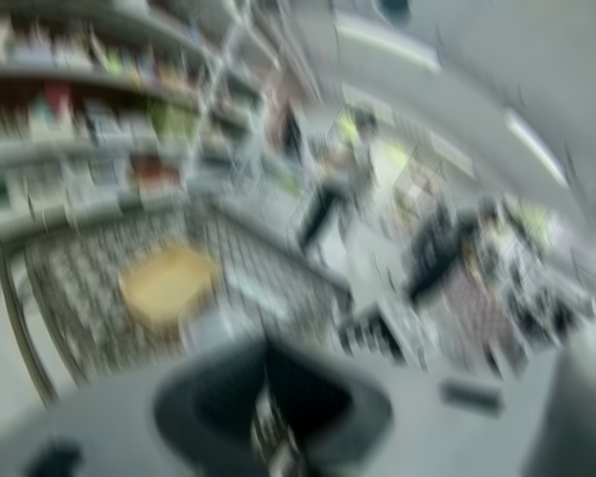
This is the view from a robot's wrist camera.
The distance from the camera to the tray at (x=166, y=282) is 0.29 metres.
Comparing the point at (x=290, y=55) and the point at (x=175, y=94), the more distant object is the point at (x=290, y=55).
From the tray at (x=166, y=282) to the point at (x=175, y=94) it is 1.54 metres.
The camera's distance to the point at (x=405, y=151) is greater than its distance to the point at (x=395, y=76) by 2.03 metres.
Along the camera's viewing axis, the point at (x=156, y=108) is 1.11 metres out.
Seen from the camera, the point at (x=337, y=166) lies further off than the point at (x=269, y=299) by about 1.36 metres.
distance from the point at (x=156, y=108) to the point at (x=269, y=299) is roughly 1.70 metres
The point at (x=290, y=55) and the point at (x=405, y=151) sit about 3.67 metres from each other.
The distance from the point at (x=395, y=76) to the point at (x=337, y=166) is 2.73 metres.
